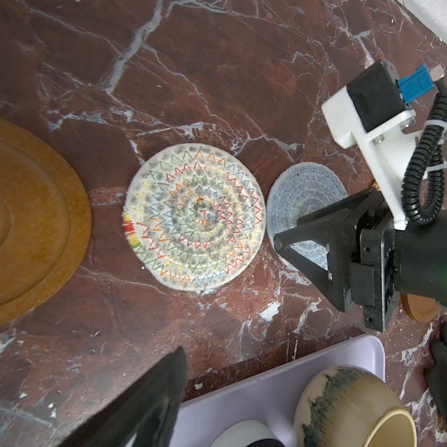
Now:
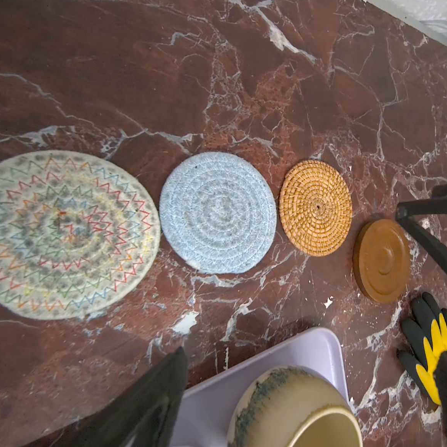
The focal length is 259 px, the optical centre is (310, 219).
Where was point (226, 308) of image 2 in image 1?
[301, 303]
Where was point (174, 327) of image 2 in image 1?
[261, 313]
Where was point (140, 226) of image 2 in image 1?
[252, 220]
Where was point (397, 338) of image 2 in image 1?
[425, 357]
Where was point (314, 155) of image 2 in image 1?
hidden
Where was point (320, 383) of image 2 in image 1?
[385, 386]
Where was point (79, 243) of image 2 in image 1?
[208, 227]
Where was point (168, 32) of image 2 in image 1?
[291, 51]
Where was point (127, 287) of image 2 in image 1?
[236, 272]
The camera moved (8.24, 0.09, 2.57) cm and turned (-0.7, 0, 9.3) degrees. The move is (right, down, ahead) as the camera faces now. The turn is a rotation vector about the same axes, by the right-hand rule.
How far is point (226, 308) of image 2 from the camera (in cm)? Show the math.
Same point in image 1: (301, 303)
Lens distortion: small, but non-square pixels can throw off triangulation
Depth by eye ≈ 24.4 cm
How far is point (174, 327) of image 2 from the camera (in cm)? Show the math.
Same point in image 1: (261, 313)
Lens distortion: small, but non-square pixels can throw off triangulation
Depth by eye ≈ 21.8 cm
